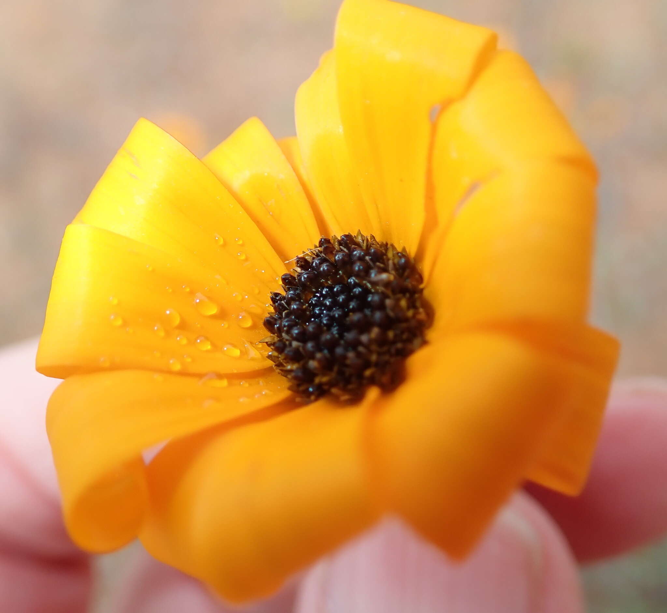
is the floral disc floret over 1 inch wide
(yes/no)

No

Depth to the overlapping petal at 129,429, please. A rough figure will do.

2 inches

